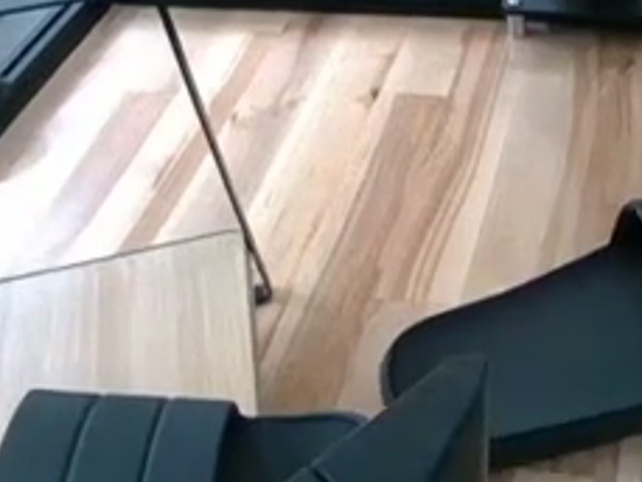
Determine whether the surface at [225, 474] or the surface at [590, 9] is closer to the camera.
A: the surface at [590, 9]
B: the surface at [225, 474]
Answer: B
Determine whether the surface at [351, 130] or the surface at [211, 346] is closer to the camera.
A: the surface at [351, 130]
B: the surface at [211, 346]
Answer: B
Determine whether the surface at [536, 21] or the surface at [264, 404] is closer to the camera.
A: the surface at [264, 404]
B: the surface at [536, 21]
Answer: A
Quick one: depth of the surface at [416, 477]?
A: 0.074m
B: 0.232m
C: 0.131m
Answer: A
